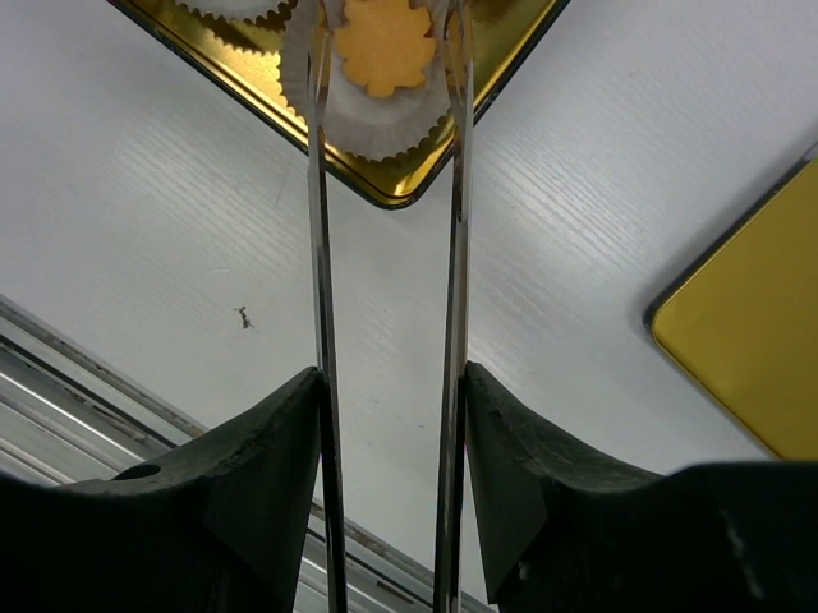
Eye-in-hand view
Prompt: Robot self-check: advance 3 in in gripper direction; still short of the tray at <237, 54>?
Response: yes

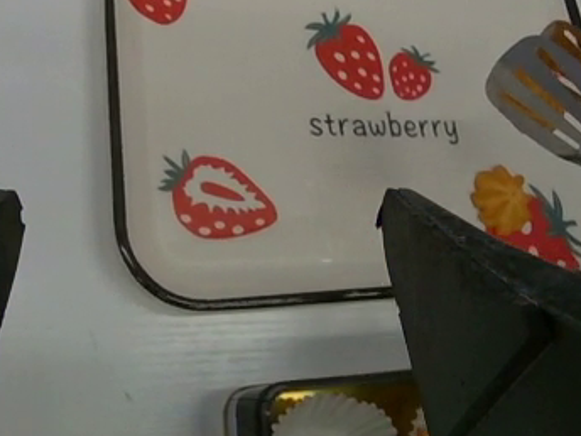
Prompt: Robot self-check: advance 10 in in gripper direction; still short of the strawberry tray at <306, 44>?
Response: no

